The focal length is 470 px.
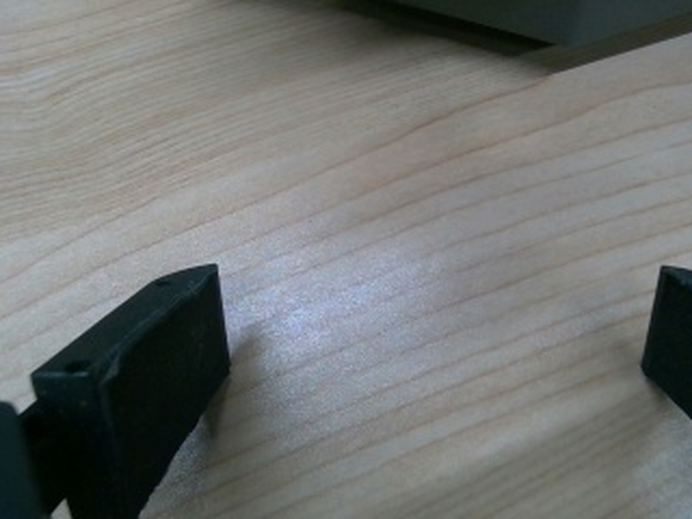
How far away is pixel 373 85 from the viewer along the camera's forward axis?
0.488 ft

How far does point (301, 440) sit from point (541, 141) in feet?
0.342

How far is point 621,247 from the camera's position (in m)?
0.117

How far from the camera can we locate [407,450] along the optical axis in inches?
4.01

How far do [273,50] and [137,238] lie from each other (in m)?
0.078

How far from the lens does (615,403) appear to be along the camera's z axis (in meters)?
0.102

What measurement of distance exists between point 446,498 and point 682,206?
9.9 cm

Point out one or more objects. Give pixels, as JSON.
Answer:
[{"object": "rack", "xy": [556, 18]}]

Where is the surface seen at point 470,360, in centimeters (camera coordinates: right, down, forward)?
(2.9, 2.4, 10.8)

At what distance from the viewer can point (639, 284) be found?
113 mm

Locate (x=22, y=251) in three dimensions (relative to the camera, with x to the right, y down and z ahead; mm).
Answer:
(-83, -2, 128)

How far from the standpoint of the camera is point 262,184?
5.24 inches

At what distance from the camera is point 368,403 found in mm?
105

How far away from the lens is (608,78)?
14.2 cm

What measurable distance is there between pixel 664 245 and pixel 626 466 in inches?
2.26

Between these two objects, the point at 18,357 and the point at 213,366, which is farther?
the point at 18,357

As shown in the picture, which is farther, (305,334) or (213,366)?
(305,334)
